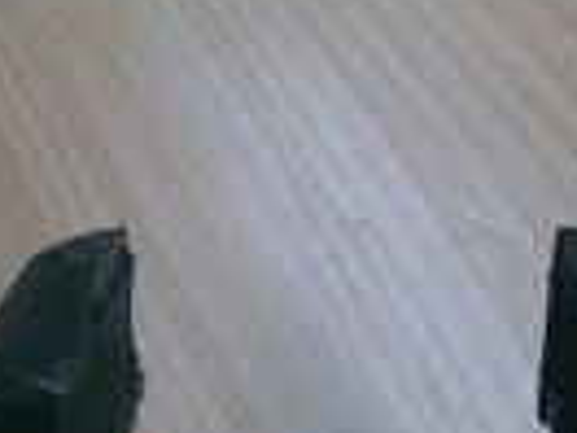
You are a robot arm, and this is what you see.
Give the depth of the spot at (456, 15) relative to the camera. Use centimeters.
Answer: 19.6cm
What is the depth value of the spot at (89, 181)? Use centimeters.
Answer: 18.0cm
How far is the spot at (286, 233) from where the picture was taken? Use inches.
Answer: 6.8in
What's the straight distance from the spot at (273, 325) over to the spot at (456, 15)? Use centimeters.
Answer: 7.7cm
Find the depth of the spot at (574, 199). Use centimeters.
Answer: 17.4cm
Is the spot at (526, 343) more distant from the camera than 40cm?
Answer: Nope
